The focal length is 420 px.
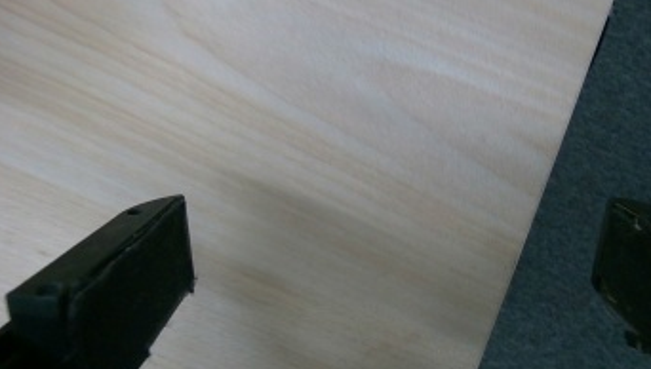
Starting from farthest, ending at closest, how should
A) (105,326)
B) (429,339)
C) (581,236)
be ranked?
(581,236), (429,339), (105,326)

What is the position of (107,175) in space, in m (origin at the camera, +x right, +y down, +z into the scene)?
(-0.060, -0.002, 0.119)

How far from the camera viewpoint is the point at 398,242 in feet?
0.377

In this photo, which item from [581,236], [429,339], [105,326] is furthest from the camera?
[581,236]

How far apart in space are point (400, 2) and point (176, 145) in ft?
0.250

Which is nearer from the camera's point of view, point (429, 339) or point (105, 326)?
point (105, 326)

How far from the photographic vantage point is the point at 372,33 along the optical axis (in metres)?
0.118

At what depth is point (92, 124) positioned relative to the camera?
120 millimetres

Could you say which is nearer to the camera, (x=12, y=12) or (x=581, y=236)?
(x=12, y=12)

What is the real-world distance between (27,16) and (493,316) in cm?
15.7

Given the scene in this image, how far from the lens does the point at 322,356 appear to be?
114mm

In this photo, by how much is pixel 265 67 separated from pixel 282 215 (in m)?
0.042

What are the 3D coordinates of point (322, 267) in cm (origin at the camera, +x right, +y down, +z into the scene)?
(-0.1, 2.3, 11.5)

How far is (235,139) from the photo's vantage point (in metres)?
0.118

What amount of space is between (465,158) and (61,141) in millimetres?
113

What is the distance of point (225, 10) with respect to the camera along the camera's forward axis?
12.0cm

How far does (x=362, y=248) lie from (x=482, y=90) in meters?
0.057

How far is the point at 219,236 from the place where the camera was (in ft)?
0.383

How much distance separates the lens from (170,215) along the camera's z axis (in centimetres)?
8.2

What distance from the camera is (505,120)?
11.6 cm

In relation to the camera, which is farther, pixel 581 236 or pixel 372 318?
pixel 581 236

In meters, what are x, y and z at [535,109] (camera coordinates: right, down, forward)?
(0.061, -0.022, 0.115)

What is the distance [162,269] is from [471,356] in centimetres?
8.5
